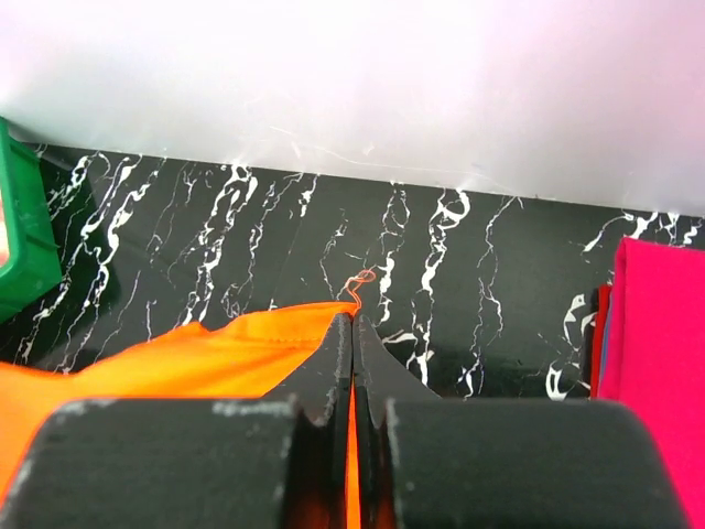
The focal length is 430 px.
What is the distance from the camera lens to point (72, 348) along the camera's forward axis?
1.382 ft

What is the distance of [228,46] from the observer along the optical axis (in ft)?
0.908

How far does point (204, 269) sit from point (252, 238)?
55mm

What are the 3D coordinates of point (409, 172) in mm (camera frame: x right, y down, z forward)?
(43, -79, 354)

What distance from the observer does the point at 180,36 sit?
0.918 ft

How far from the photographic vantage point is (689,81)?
0.661ft

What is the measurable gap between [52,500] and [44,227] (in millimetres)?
552

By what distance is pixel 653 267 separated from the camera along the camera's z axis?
239mm

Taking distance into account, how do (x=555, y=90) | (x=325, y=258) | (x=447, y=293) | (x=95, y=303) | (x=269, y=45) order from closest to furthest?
(x=555, y=90) < (x=269, y=45) < (x=447, y=293) < (x=325, y=258) < (x=95, y=303)

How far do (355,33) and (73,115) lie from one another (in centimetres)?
37.0

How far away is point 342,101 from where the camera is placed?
0.296 metres

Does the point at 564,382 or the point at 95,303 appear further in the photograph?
the point at 95,303

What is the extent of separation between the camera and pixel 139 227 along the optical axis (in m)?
0.452

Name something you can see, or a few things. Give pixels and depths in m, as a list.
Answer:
- magenta t-shirt (661, 342): 0.225 m

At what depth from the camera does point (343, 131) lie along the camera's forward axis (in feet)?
1.085

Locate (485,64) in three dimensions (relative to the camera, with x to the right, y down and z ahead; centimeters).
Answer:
(6.8, -10.9, 22.8)

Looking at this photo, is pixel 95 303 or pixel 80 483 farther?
pixel 95 303

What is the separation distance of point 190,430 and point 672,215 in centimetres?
35.5
